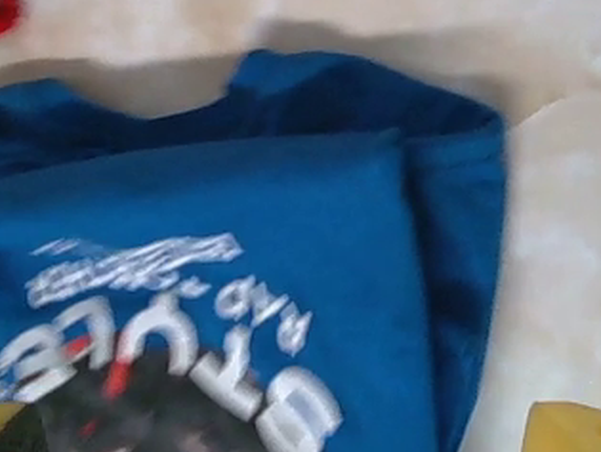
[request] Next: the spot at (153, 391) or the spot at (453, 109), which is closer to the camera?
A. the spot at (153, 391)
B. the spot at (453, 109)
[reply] B
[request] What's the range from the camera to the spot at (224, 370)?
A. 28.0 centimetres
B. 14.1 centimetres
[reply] A
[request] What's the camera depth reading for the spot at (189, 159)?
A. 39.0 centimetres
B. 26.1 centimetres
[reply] B
